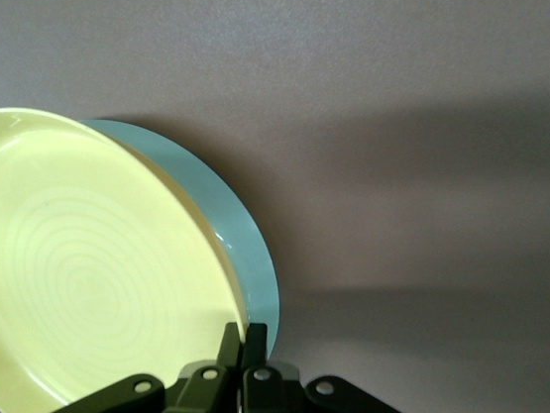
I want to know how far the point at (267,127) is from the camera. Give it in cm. Approx. 16.4 cm
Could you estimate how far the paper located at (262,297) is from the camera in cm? Can't see any paper
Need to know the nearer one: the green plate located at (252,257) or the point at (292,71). The point at (292,71)
